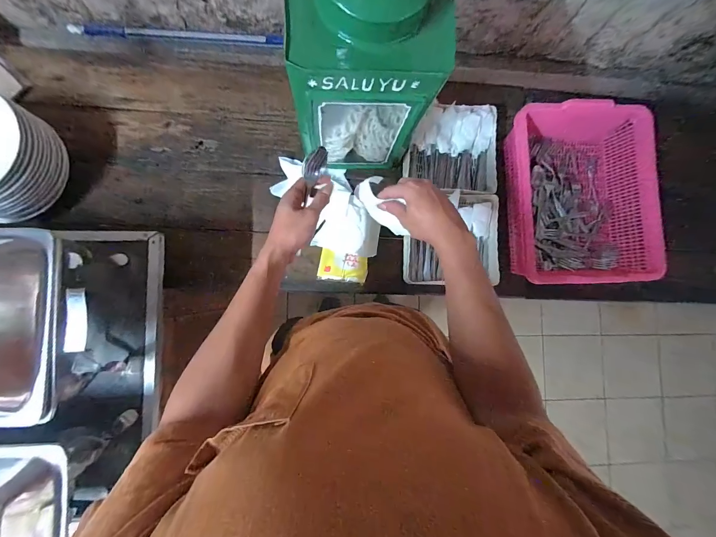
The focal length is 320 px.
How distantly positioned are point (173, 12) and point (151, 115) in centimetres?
81.3

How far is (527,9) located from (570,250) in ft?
3.38

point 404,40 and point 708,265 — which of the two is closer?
point 404,40

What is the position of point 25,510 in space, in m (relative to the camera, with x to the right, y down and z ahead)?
(-0.420, 0.306, 0.400)

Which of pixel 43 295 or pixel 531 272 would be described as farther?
pixel 531 272

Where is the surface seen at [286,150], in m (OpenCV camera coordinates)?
(-0.176, -0.290, 0.780)

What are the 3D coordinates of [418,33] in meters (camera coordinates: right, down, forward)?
(0.081, -0.315, 0.423)

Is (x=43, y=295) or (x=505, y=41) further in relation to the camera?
(x=505, y=41)

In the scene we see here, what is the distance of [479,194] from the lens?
72.4 cm

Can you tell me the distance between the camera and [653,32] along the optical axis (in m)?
1.30

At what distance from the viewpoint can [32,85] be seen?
70.2cm

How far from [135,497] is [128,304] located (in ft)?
1.48

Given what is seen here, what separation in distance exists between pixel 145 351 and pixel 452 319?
0.57 metres

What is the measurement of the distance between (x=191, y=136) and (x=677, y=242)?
162.2 cm

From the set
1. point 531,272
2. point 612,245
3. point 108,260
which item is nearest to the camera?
point 108,260

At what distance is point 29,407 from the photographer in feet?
1.36

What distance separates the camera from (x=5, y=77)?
2.348ft

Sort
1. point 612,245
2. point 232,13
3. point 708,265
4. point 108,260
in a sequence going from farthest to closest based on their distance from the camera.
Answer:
point 232,13, point 708,265, point 612,245, point 108,260

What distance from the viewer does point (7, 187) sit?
0.60m

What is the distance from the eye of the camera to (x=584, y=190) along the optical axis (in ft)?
2.57

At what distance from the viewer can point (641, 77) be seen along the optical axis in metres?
1.50

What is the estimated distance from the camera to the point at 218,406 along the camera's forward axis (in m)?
0.36

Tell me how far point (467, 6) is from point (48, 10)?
1.59m
